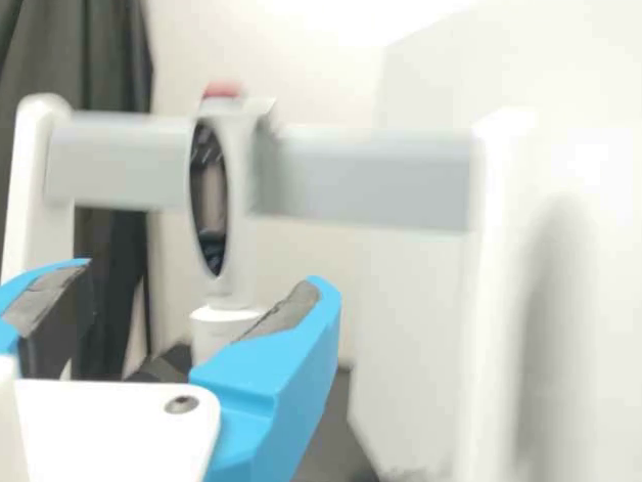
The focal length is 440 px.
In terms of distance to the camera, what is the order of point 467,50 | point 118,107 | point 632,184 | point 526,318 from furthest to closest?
point 118,107, point 467,50, point 526,318, point 632,184

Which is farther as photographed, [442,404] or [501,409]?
[442,404]

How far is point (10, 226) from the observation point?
0.891 feet

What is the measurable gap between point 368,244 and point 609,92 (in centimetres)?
31.3

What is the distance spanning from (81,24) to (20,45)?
132 mm

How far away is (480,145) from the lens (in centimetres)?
22.2

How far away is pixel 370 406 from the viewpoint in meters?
0.49

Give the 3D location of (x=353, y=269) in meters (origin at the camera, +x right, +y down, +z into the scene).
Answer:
(0.075, 0.067, 1.032)

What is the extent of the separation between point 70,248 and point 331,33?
858mm

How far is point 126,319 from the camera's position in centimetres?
121.2

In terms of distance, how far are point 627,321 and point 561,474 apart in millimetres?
98

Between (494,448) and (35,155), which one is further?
(35,155)

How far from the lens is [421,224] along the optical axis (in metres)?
0.23

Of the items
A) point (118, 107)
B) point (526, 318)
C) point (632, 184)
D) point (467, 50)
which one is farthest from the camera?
point (118, 107)

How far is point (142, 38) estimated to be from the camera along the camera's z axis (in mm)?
1094

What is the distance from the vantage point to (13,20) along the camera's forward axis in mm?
943

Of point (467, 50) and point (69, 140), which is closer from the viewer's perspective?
point (69, 140)

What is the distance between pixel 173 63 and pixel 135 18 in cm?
12.6

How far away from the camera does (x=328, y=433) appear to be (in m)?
0.58

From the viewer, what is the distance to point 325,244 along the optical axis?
104.6 centimetres

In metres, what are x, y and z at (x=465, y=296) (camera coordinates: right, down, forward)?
(0.072, 0.027, 0.220)

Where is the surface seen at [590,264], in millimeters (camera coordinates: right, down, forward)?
(135, 12, 224)

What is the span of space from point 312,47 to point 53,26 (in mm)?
561
